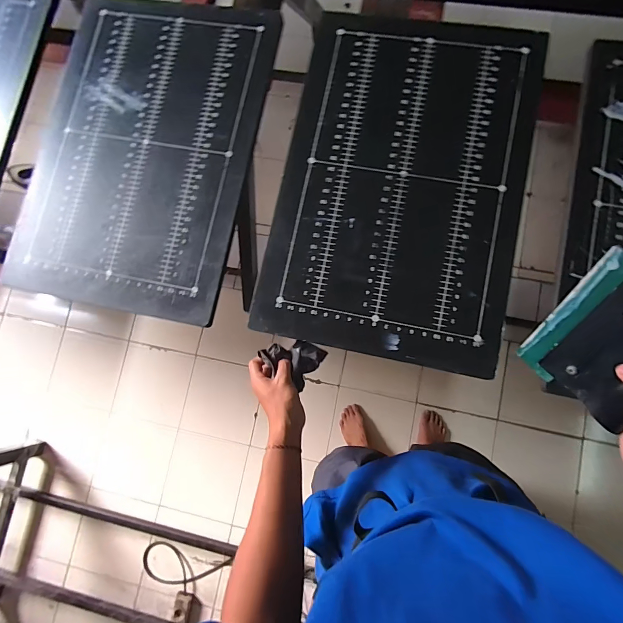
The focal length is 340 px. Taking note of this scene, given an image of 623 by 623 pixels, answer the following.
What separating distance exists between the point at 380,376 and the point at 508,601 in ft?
3.816

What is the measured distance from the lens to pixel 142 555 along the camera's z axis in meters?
1.409

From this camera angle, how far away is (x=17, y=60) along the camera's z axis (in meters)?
0.694

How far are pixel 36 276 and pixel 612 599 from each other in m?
0.862

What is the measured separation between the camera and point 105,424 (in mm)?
1521

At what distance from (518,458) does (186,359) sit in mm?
1399

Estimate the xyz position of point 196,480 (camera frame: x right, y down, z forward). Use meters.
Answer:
(-0.504, 0.741, 1.481)

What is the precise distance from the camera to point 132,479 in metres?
1.472

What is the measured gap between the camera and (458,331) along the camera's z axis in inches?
21.22

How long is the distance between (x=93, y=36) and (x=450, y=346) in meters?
0.895

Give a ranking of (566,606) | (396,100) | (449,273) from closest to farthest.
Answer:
1. (566,606)
2. (449,273)
3. (396,100)

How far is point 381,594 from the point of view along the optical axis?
0.275 meters

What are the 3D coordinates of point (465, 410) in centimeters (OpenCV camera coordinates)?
(61.4, 39.7, 135.6)

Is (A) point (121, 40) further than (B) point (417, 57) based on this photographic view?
Yes

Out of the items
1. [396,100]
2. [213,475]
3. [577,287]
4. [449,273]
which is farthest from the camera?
[213,475]

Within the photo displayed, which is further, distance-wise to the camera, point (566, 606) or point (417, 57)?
point (417, 57)

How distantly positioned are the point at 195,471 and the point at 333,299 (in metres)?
1.295

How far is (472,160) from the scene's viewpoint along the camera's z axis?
585mm

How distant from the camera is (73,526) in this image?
148.7cm

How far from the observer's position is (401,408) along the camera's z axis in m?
1.398

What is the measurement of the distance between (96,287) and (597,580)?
2.434 ft

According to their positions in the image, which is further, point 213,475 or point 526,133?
point 213,475

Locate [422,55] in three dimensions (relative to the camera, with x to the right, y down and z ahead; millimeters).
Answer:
(197, -450, 624)
